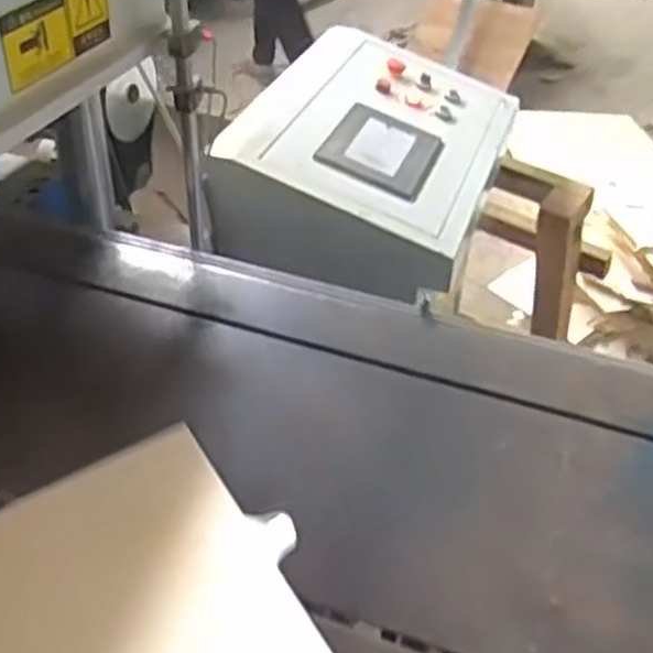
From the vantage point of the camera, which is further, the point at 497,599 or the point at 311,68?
the point at 311,68

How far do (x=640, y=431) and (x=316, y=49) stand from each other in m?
1.043

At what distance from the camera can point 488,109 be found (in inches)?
64.24

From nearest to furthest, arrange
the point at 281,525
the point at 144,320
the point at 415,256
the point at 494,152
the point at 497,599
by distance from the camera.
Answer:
the point at 281,525, the point at 497,599, the point at 144,320, the point at 415,256, the point at 494,152

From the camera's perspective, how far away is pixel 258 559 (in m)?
0.530

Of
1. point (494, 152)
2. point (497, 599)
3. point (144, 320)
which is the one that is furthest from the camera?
point (494, 152)

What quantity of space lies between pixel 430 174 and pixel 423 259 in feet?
0.667

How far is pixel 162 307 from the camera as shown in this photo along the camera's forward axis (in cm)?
96.6

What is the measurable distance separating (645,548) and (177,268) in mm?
598

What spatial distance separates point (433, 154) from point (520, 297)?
45.81 inches

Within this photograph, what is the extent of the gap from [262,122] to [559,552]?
2.858 ft

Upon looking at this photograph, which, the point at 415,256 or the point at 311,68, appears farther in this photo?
the point at 311,68

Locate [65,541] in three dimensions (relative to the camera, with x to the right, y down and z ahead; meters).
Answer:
(-0.174, 0.143, 0.554)

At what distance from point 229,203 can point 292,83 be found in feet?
1.088

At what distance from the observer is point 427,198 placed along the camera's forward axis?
132.3cm

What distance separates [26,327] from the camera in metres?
0.914

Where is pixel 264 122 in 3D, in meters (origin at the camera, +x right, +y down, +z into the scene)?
(-0.099, -0.327, 1.350)

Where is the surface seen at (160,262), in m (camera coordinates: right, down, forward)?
(-0.203, -0.078, 1.022)

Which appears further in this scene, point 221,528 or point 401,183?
point 401,183

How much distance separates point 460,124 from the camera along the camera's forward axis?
156.9 centimetres

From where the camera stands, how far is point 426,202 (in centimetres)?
131.8

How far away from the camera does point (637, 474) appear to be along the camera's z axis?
78.5cm

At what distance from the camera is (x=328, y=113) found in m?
1.433
